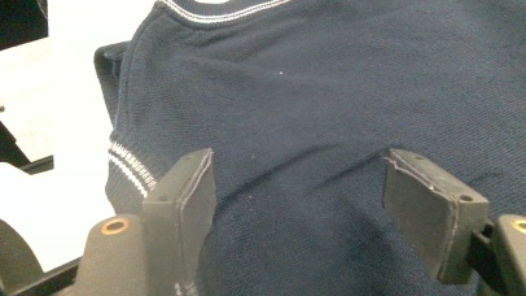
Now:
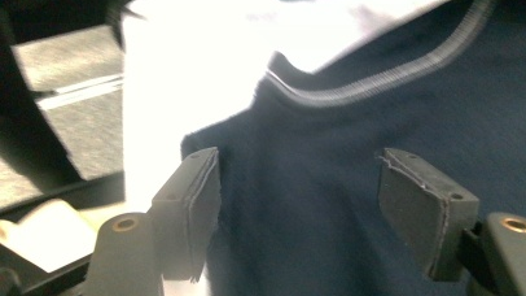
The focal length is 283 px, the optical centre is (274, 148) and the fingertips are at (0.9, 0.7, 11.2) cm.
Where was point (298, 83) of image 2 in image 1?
[198, 10]
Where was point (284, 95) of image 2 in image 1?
[183, 18]
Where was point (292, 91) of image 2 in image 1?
[192, 16]
